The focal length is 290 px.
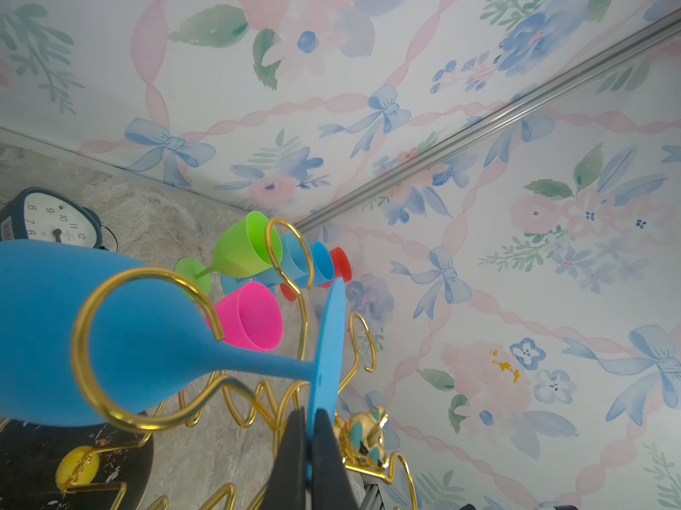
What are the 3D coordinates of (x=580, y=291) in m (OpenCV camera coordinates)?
(0.498, 0.073, 0.667)

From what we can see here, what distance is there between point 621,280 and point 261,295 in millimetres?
715

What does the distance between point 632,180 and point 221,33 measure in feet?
2.63

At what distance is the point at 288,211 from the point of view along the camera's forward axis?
833mm

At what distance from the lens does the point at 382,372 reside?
809 millimetres

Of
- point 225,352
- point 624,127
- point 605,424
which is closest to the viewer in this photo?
point 225,352

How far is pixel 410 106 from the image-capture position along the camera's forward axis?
0.61 m

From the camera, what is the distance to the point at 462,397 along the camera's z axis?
2.392 ft

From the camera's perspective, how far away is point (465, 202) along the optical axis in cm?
77.4

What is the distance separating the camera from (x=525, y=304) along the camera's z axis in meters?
0.70

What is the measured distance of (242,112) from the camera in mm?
451

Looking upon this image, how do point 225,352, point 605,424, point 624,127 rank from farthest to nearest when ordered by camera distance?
1. point 624,127
2. point 605,424
3. point 225,352

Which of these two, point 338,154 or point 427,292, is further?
point 427,292

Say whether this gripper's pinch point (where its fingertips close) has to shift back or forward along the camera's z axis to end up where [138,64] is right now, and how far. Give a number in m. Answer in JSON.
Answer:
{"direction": "forward", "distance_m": 0.230}

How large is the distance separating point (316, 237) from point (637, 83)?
0.78m

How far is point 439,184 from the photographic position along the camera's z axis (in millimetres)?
803

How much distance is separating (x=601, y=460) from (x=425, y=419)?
0.33m

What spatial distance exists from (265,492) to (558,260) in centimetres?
79.6

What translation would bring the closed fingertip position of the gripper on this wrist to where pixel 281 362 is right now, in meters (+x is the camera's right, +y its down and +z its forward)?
(-0.009, -0.017, 0.008)

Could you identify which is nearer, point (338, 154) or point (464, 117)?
point (338, 154)

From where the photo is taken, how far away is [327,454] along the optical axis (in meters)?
0.07

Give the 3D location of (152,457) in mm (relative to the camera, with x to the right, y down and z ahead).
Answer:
(-222, 223, 307)

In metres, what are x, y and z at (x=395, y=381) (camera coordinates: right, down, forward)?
(0.143, 0.323, 0.794)

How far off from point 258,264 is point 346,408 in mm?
616

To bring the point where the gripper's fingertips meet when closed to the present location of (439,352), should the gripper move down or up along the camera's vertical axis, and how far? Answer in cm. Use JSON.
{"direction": "down", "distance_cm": 18.2}

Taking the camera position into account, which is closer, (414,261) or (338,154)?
(338,154)

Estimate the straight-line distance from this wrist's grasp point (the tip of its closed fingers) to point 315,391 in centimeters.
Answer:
1.6
